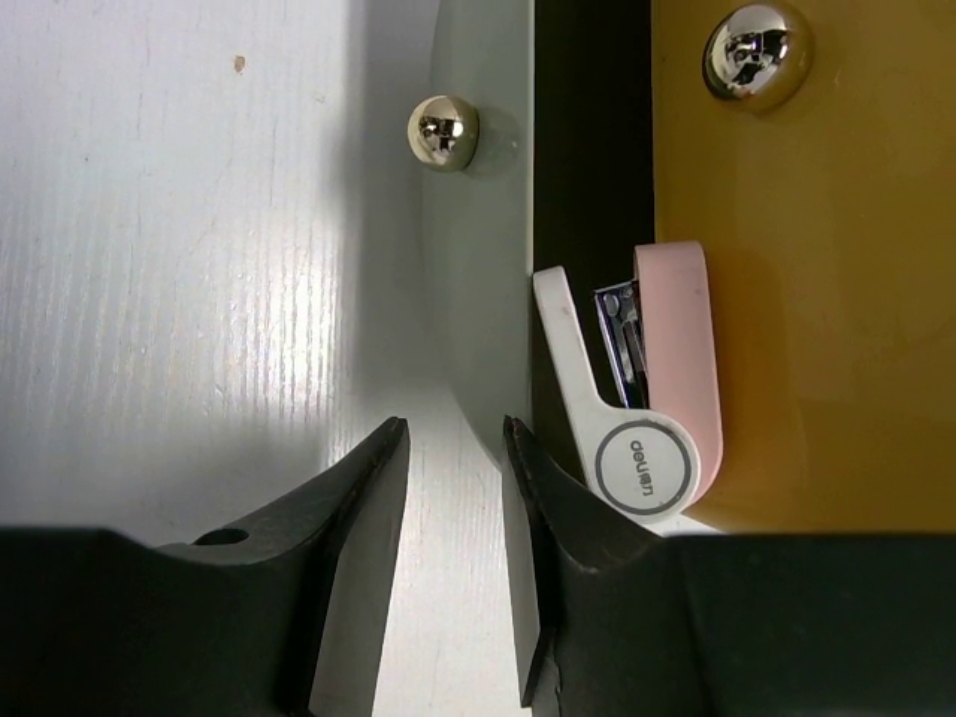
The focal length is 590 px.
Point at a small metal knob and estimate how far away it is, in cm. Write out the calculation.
Location: (758, 53)
Endpoints: (711, 35), (806, 73)
Apparent size = sqrt((806 - 711)**2 + (73 - 35)**2) = 102 px
Real size ~ 2.2 cm
Distance = focal length * real size / apparent size = 590 * 2.2 / 102 = 12.7 cm
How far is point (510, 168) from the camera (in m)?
0.158
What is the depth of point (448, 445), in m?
0.240
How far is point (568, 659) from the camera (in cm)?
6.1
